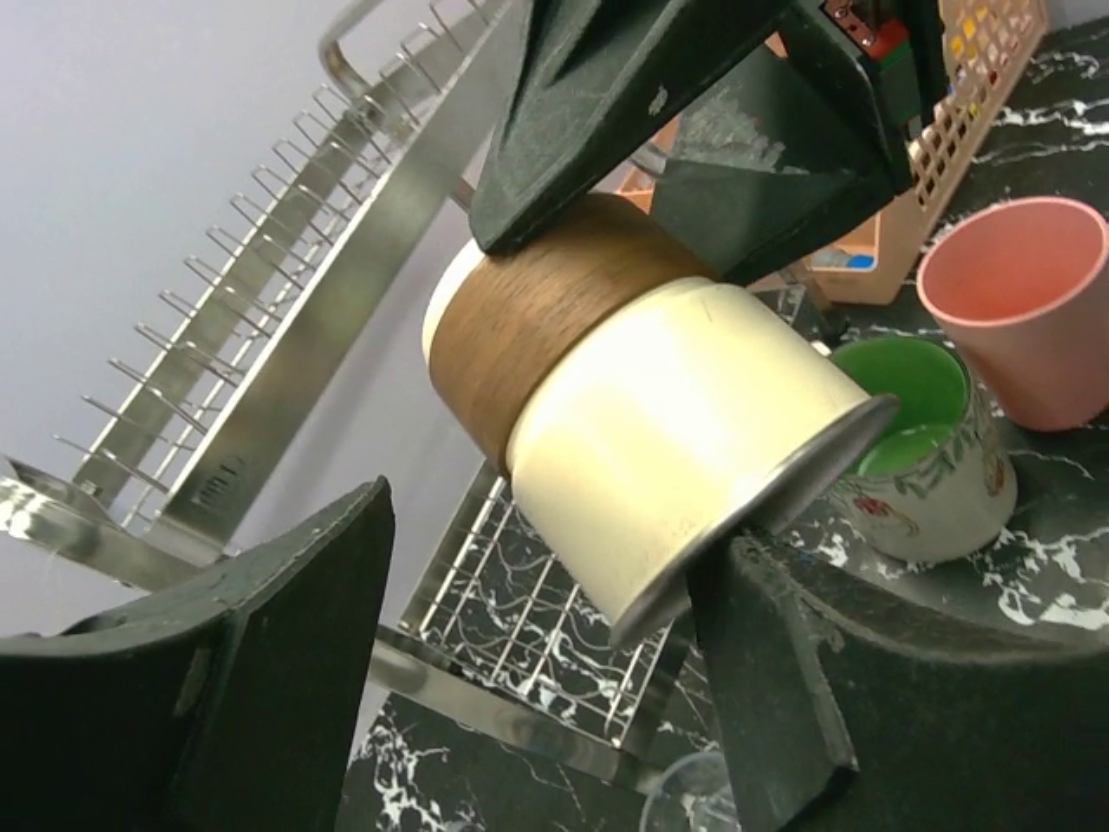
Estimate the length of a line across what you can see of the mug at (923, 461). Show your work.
Physical span ~ 13.6 cm
Edges: (923, 340), (923, 560)
Span in the image = 560 - 340 = 220 px
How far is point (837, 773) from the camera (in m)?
0.069
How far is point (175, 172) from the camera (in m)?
0.572
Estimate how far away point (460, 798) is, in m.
0.562
